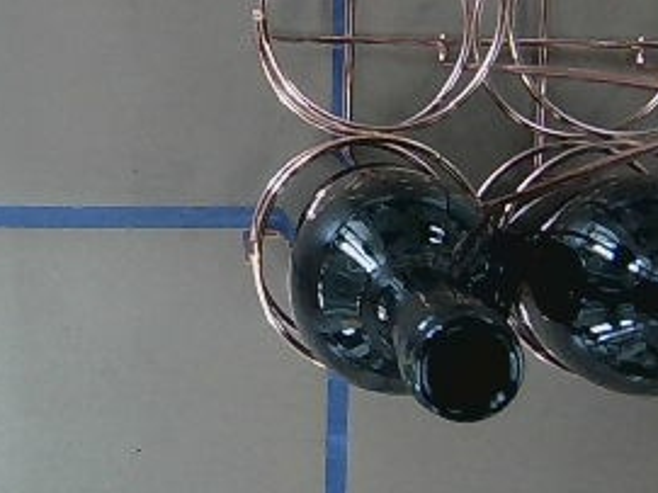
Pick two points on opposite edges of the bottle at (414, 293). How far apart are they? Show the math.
Real size ≈ 6.1 cm
Opposite edges: (299, 327), (488, 273)
Size in the image = √((488 - 299)² + (327 - 273)²) = 197 px
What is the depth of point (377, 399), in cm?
52.4
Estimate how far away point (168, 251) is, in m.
0.518
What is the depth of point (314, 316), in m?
0.357
